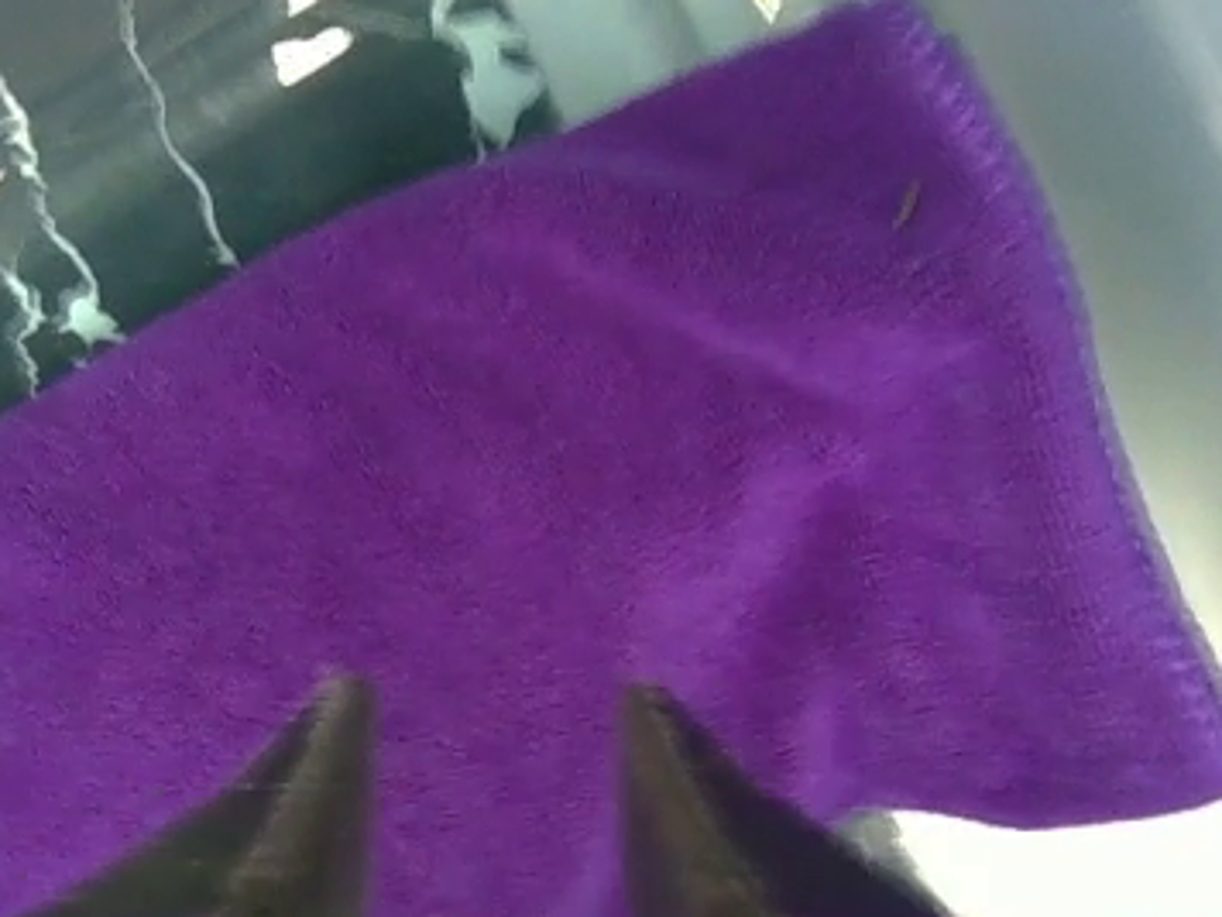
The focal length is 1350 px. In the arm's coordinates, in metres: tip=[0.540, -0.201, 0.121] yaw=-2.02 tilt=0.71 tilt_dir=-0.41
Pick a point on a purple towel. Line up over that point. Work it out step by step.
Purple towel: at (530, 489)
Spot straight below the gripper: (515, 577)
Error right in the image ≈ 0.003 m
Error up in the image ≈ 0.015 m
Image right, in the arm's axes = (cos(yaw), sin(yaw)) = (cos(-2.02), sin(-2.02)) = (-0.434, -0.901)
Image up, in the arm's axes = (-sin(yaw), cos(yaw)) = (0.901, -0.434)
Move = error right × image right + error up × image up = 0.003 × (-0.434, -0.901) + 0.015 × (0.901, -0.434) = (0.012, -0.009) m
Goal = tip + move = (0.540, -0.201) + (0.012, -0.009) = (0.552, -0.210) m
Distance to move = √(0.012² + (-0.009)²) = 0.015 m
Lined up before the move (within 0.02 m)? 0.015 < 0.02, so yes
